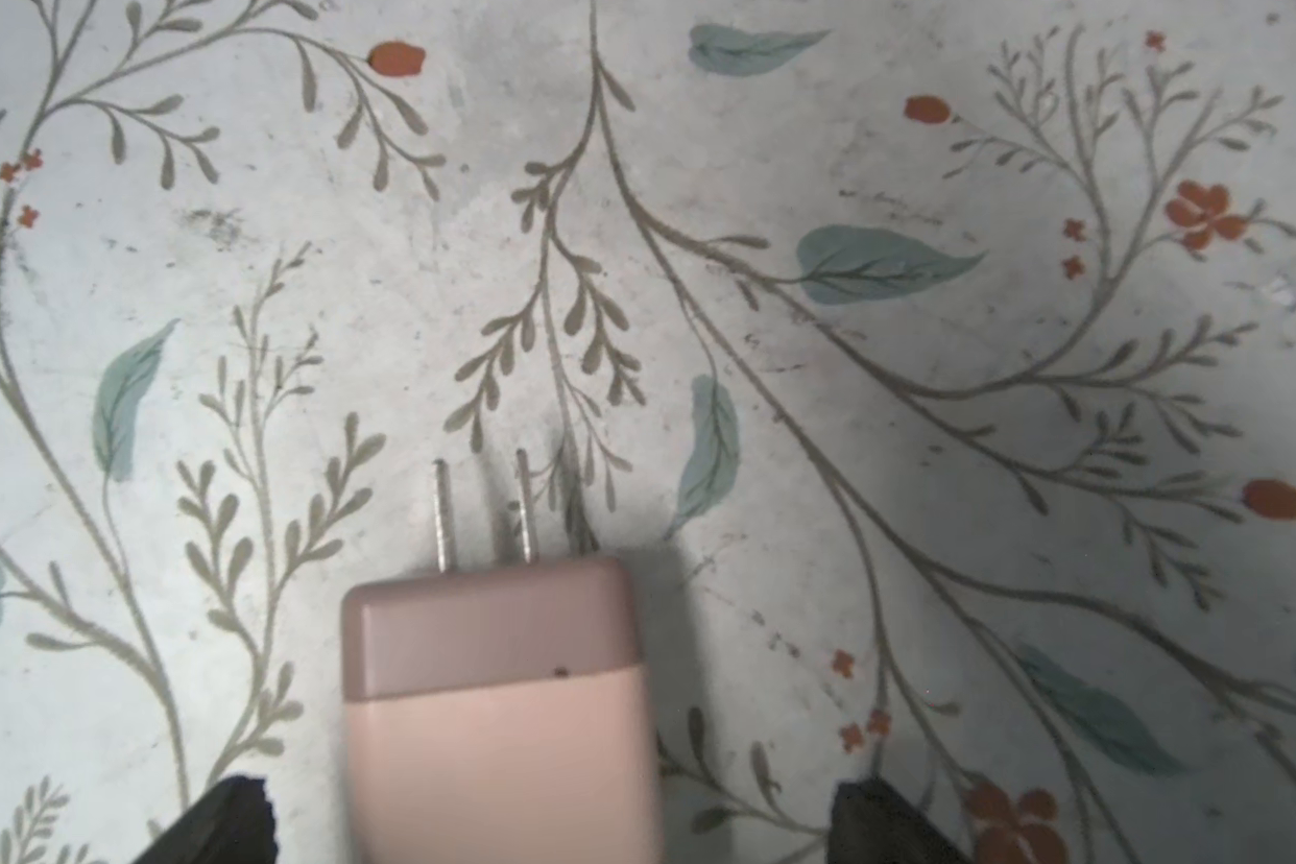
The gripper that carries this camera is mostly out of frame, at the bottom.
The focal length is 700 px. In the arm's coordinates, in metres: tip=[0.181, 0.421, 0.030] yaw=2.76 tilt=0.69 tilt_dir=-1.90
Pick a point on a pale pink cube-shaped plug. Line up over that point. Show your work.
Pale pink cube-shaped plug: pixel (504, 775)
Going straight down, the gripper lands at: (571, 820)
Offset right in the picture ≈ -0.009 m
Offset up in the picture ≈ 0.005 m
Picture right, in the arm's axes = (cos(yaw), sin(yaw)) = (cos(2.76), sin(2.76)) = (-0.928, 0.372)
Picture up, in the arm's axes = (-sin(yaw), cos(yaw)) = (-0.372, -0.928)
Move = offset right × picture right + offset up × picture up = -0.009 × (-0.928, 0.372) + 0.005 × (-0.372, -0.928) = (0.006, -0.008) m
Target = tip + move = (0.181, 0.421) + (0.006, -0.008) = (0.187, 0.413) m
Distance to move = √(0.006² + (-0.008)²) = 0.010 m
Lined up already (within 0.02 m)? 0.010 < 0.02, so yes
